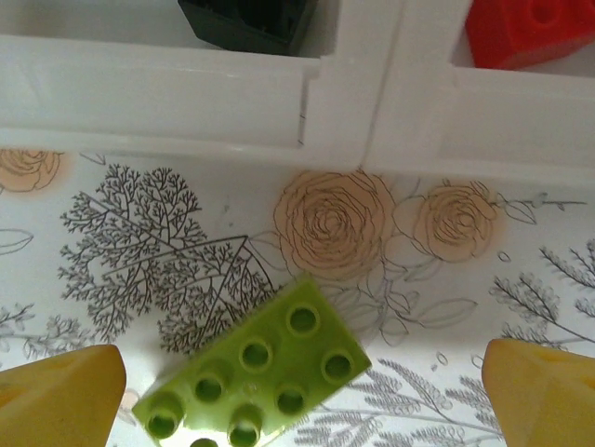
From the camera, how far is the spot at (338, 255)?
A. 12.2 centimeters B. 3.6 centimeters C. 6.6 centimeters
A

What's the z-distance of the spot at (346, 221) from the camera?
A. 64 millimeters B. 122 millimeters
B

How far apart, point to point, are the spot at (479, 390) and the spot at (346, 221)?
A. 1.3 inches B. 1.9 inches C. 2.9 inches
C

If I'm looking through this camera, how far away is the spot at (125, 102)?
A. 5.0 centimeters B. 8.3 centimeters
B

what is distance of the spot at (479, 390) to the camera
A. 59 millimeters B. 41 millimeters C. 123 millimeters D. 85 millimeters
C

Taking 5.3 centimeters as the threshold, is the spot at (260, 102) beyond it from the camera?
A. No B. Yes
B

